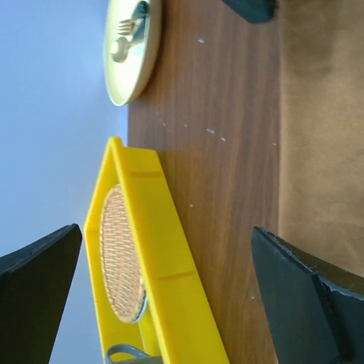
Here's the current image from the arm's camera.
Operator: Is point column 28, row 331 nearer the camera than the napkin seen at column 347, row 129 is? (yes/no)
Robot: yes
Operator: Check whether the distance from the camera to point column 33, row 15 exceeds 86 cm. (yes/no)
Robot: no
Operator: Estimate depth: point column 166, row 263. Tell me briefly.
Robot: Point column 166, row 263 sits 28.5 cm from the camera.
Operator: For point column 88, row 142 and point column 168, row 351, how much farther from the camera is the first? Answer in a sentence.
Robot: The camera's distance to point column 88, row 142 is greater than its distance to point column 168, row 351 by 27.6 cm.
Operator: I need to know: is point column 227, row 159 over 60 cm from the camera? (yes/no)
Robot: no
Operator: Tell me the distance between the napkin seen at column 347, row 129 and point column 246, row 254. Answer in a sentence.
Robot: Point column 246, row 254 lies at a distance from the napkin seen at column 347, row 129 of about 12.4 cm.
